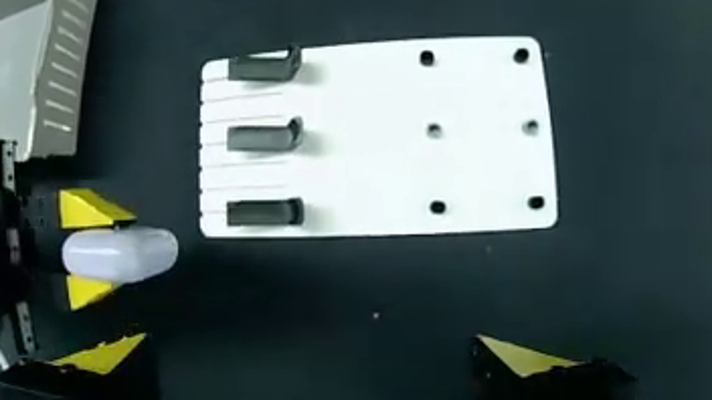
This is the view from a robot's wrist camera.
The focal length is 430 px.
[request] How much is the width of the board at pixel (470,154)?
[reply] ~0.159 m.
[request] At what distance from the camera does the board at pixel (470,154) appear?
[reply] ~0.320 m.
